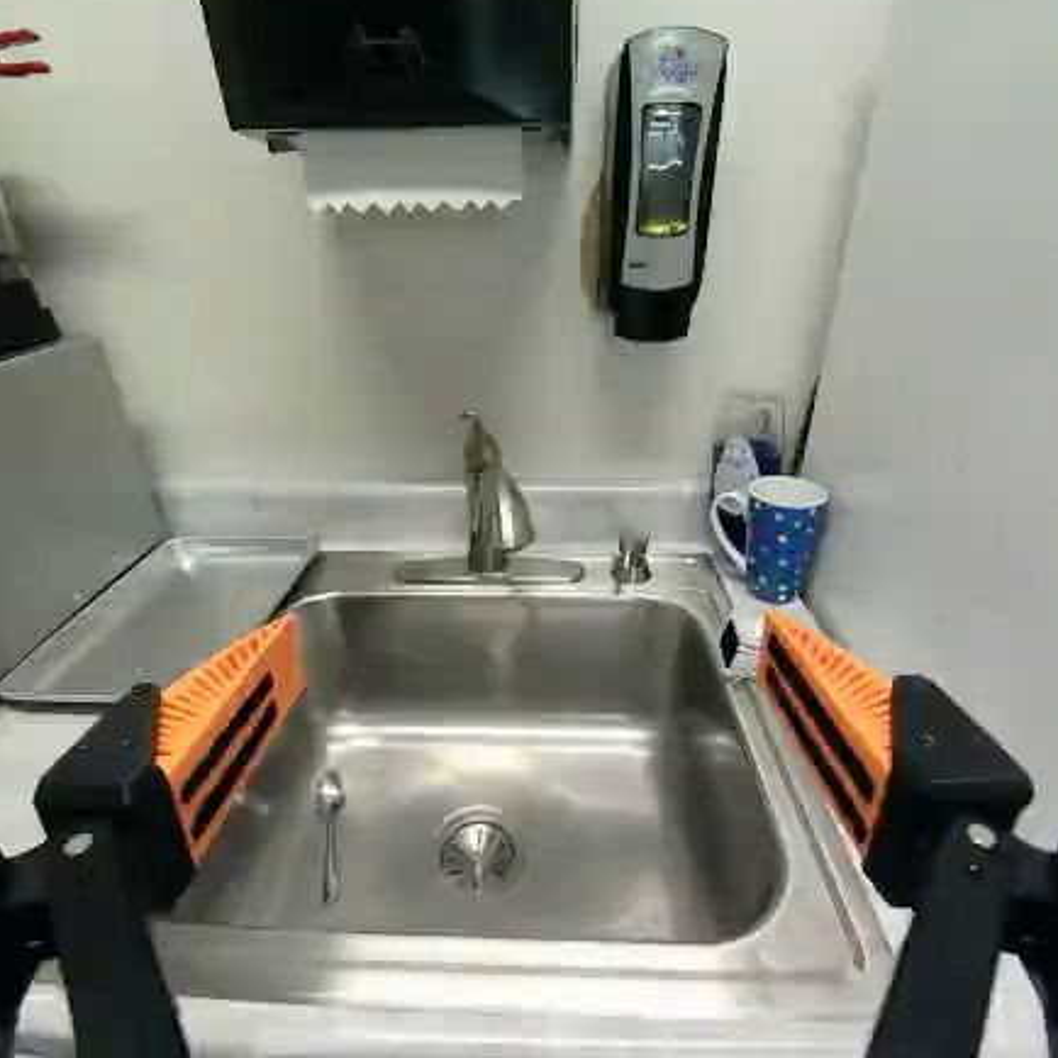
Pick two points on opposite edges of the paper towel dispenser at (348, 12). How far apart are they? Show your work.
Actual span: about 26.4 cm
Edge pixels: (203, 12), (571, 12)
Span in the image = 571 - 203 = 368 px
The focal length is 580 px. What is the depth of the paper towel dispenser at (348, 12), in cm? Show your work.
Depth = focal length * actual span / span in the image = 580 * 26.4 / 368 = 41.6 cm
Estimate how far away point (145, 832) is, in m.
0.111
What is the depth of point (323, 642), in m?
0.721
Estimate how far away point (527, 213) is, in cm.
65.7
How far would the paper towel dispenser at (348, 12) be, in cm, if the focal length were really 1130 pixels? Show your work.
Depth = focal length * actual span / span in the image = 1130 * 26.4 / 368 = 81.1 cm
